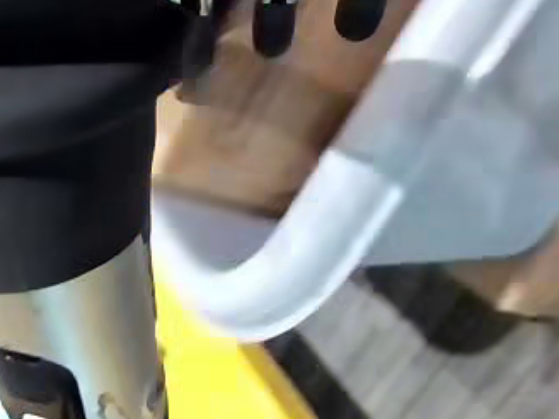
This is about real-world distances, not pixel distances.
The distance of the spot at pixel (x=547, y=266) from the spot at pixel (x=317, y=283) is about 28.9cm.
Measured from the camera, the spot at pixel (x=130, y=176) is 7.1cm away.
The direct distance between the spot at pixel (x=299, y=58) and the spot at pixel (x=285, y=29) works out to 7.3cm.
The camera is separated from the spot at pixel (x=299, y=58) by 23.8cm.
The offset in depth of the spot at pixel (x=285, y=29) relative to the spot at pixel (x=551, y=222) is -25.6cm.
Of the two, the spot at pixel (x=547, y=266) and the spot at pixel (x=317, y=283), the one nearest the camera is the spot at pixel (x=317, y=283).
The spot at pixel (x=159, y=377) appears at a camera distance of 10.3cm.
